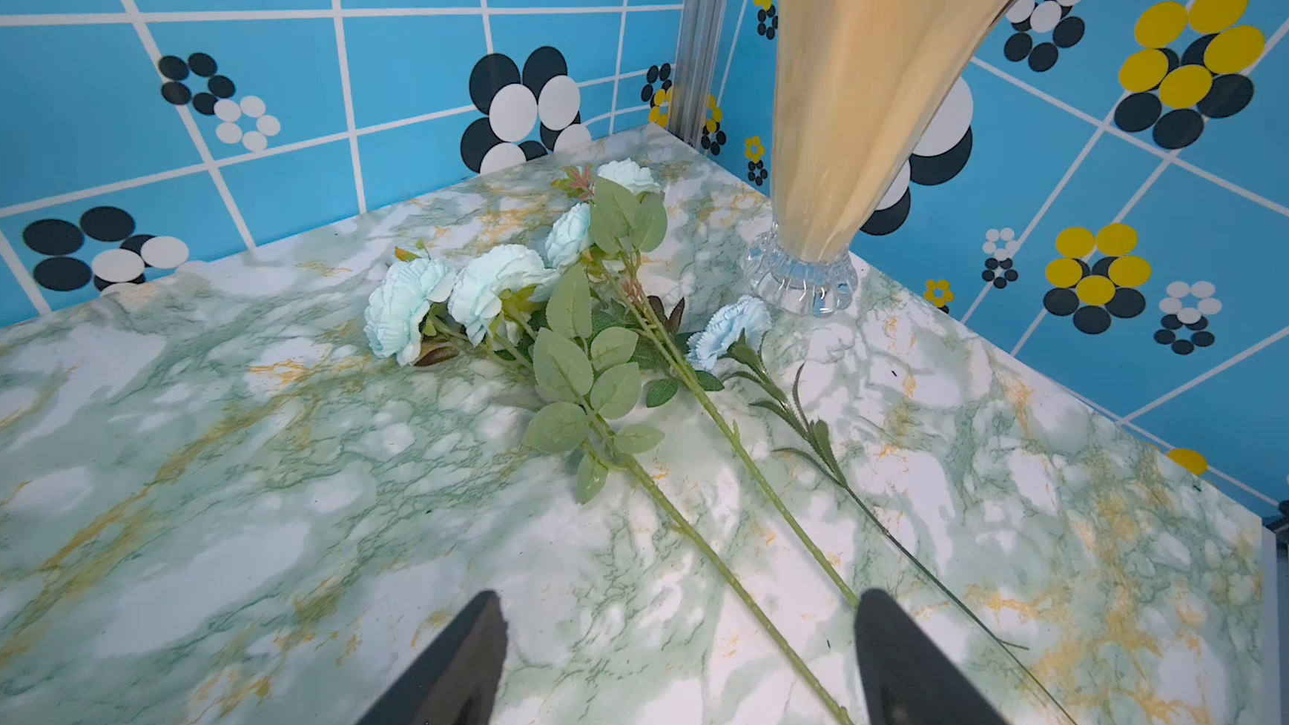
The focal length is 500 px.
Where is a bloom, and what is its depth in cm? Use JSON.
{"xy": [417, 282], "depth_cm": 34.3}
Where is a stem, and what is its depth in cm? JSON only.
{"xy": [630, 465], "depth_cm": 31.9}
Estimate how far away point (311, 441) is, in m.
0.311
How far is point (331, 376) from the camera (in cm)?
34.3
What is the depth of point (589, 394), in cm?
33.1
